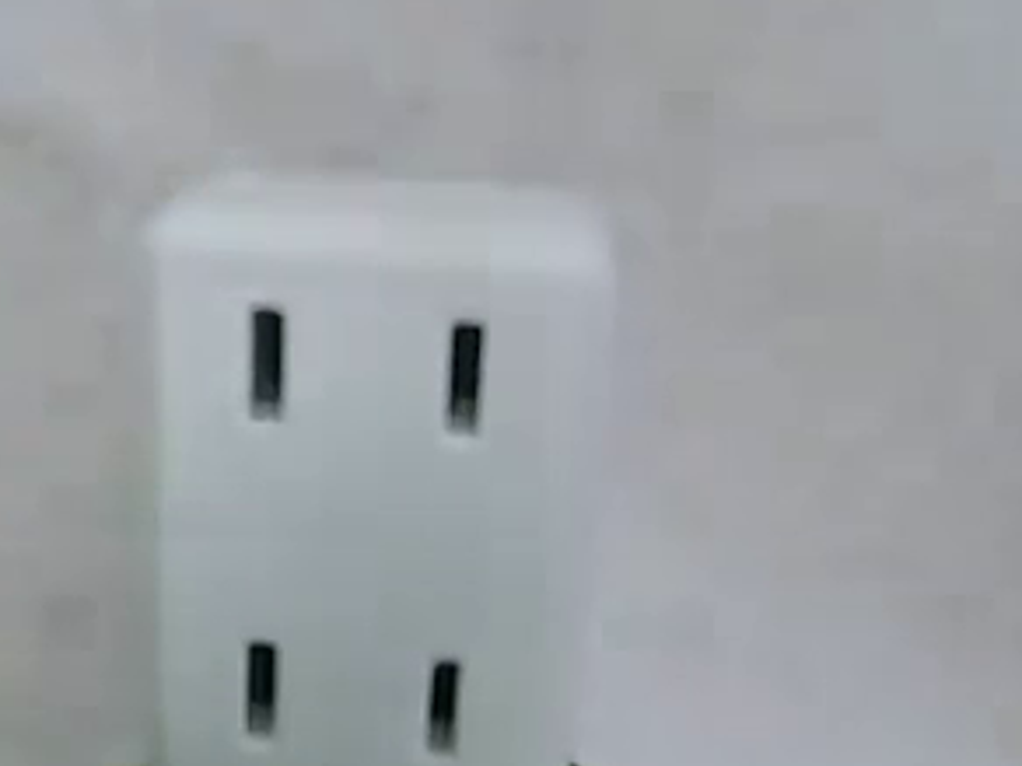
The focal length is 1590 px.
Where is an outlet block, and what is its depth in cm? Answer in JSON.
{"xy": [376, 578], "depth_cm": 10.1}
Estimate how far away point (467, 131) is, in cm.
12.0
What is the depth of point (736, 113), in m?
0.122
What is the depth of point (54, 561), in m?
0.139
